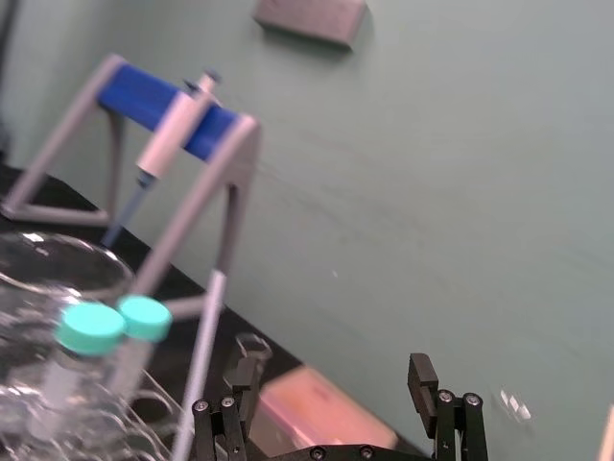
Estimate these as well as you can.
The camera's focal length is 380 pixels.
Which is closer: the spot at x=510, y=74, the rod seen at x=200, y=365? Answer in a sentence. Looking at the spot at x=510, y=74 and the rod seen at x=200, y=365, what sits nearer the lens is the rod seen at x=200, y=365.
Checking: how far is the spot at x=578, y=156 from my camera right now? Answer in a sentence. The spot at x=578, y=156 sits 0.59 m from the camera.
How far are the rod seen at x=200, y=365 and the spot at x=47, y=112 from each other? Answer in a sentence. A straight line from the rod seen at x=200, y=365 to the spot at x=47, y=112 would be 1.49 m long.
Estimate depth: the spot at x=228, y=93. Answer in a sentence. The spot at x=228, y=93 has a depth from the camera of 0.93 m.
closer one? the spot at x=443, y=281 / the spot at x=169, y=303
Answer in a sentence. For the spot at x=443, y=281 versus the spot at x=169, y=303, closer to the camera is the spot at x=169, y=303.
